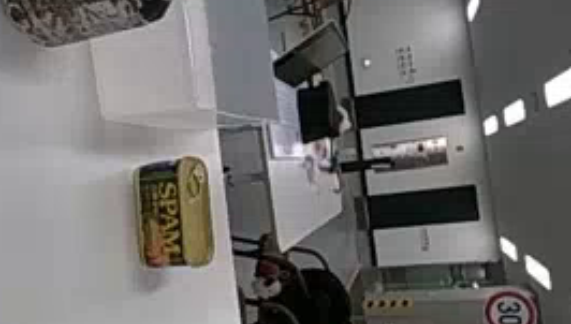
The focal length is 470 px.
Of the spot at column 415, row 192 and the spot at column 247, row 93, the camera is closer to the spot at column 247, row 93.
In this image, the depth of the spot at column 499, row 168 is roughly 22.1 feet.
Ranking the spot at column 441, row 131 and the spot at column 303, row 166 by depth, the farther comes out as the spot at column 441, row 131.
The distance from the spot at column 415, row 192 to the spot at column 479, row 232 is 3.5 feet.
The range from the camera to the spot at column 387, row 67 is 23.1 feet.
